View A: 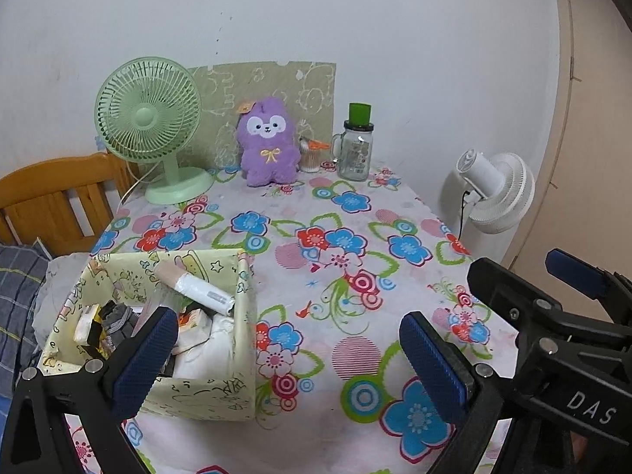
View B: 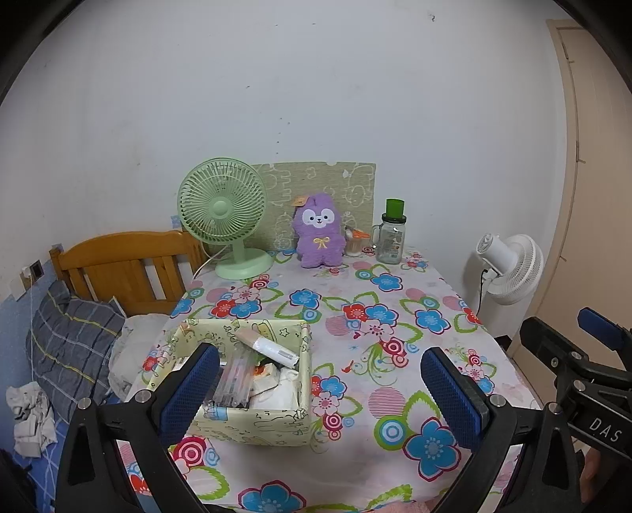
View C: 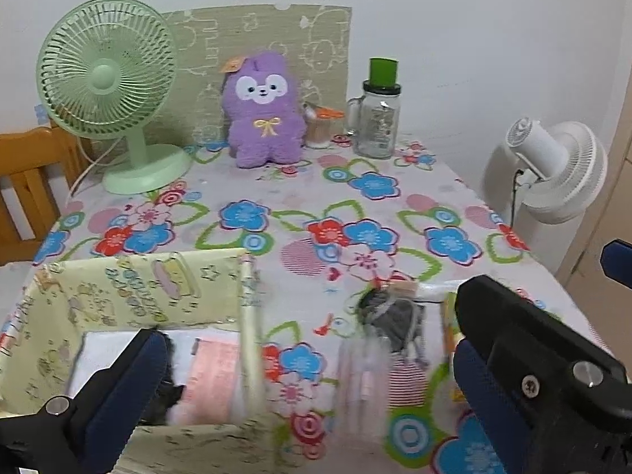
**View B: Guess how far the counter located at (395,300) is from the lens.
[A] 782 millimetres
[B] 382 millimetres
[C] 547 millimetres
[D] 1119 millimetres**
[C]

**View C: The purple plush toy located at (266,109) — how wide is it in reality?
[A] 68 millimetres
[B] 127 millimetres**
[B]

